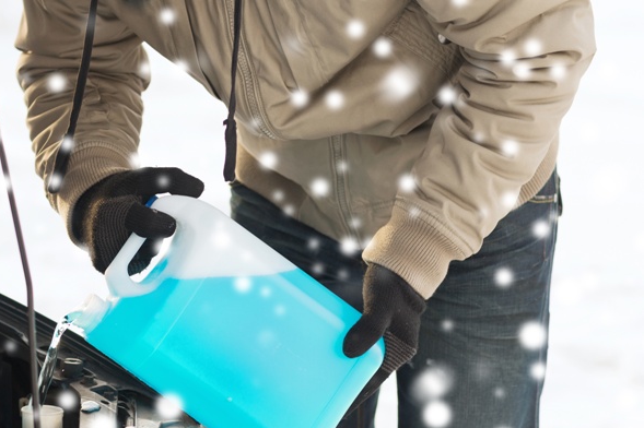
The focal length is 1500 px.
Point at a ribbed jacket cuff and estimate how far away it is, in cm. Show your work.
Position in the image: (414, 248)
Edges: (383, 226), (446, 272)
Size in the image = √((446 − 383)² + (272 − 226)²) = 78 px
True size ≈ 8.5 cm
Distance = focal length × true size ÷ size in the image = 1500 × 8.5 ÷ 78 = 163.5 cm
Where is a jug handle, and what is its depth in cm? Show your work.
Position in the image: (123, 272)
Edges: (129, 236), (130, 296)
Size in the image = √((130 − 129)² + (296 − 236)²) = 60 px
True size ≈ 6.3 cm
Distance = focal length × true size ÷ size in the image = 1500 × 6.3 ÷ 60 = 157.5 cm
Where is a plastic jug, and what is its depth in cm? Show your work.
Position in the image: (232, 337)
Edges: (118, 254), (341, 416)
Size in the image = √((341 − 118)² + (416 − 254)²) = 276 px
True size ≈ 28.8 cm
Distance = focal length × true size ÷ size in the image = 1500 × 28.8 ÷ 276 = 156.5 cm
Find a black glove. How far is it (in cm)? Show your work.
Position in the image: (386, 323)
Edges: (353, 409), (395, 273)
Size in the image = √((395 − 353)² + (409 − 273)²) = 142 px
True size ≈ 15.4 cm
Distance = focal length × true size ÷ size in the image = 1500 × 15.4 ÷ 142 = 162.7 cm
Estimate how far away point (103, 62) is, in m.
1.836
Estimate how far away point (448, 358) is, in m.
1.825
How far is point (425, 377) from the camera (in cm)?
184.5
